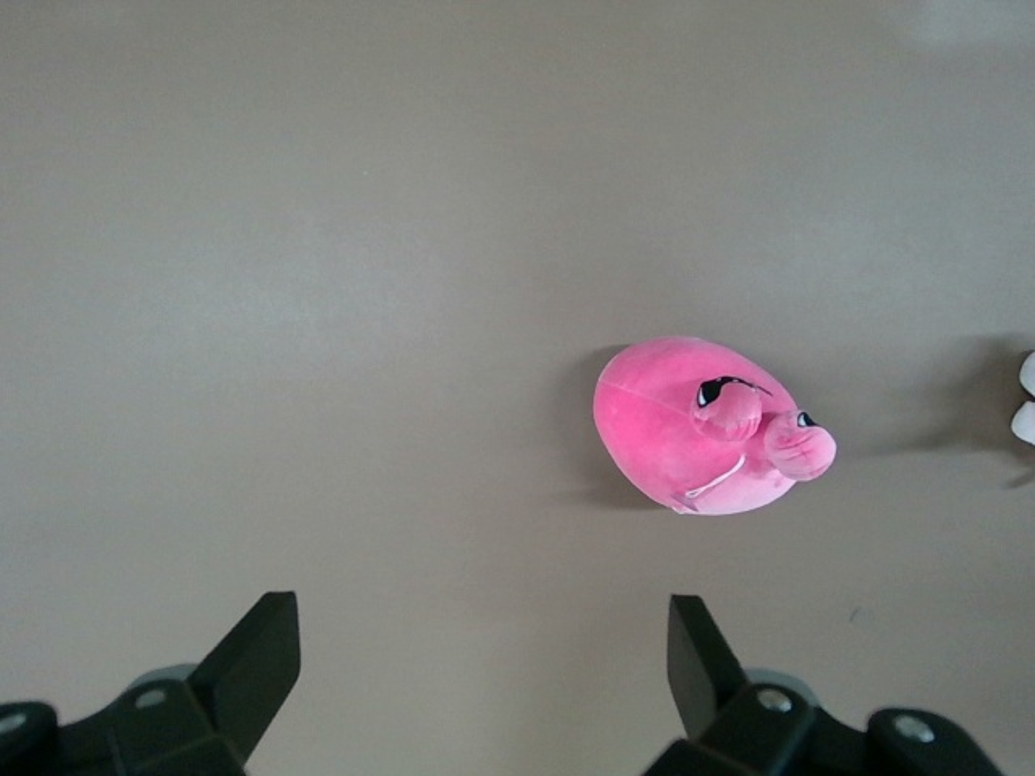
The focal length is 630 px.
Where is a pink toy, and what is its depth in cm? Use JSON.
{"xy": [699, 424], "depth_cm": 46.9}
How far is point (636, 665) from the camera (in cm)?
66.5
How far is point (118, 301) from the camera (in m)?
0.62
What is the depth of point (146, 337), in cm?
62.3
